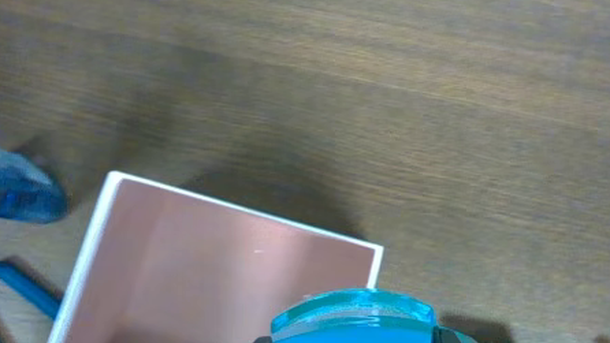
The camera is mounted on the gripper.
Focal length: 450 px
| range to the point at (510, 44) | 40.7 cm |
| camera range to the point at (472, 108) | 39.4 cm |
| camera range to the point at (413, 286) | 36.7 cm |
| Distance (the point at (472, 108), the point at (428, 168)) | 6.9 cm |
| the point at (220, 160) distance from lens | 40.7 cm |
